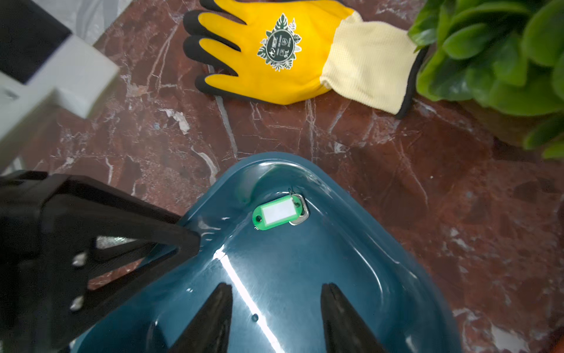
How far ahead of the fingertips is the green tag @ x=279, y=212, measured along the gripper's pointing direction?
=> Approximately 3.4 in.
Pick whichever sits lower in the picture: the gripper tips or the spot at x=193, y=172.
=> The gripper tips.
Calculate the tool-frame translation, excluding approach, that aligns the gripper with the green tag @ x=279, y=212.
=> Right: 0.1 in, then down: 0.8 in.
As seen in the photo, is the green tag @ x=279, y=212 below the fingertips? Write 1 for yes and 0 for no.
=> 0.
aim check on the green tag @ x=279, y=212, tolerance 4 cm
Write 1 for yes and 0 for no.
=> 1
